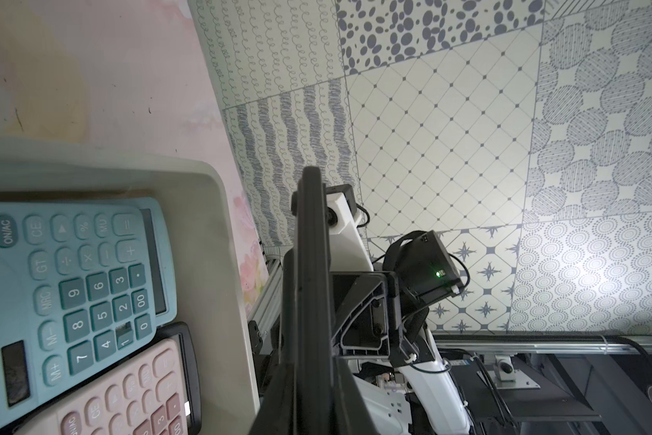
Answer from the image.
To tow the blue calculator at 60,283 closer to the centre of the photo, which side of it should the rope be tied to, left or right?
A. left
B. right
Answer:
B.
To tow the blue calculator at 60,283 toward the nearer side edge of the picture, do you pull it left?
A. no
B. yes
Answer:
B.
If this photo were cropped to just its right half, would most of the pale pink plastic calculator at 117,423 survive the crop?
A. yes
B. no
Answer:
B.
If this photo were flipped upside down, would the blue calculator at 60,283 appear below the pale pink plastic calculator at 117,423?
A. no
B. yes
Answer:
B.
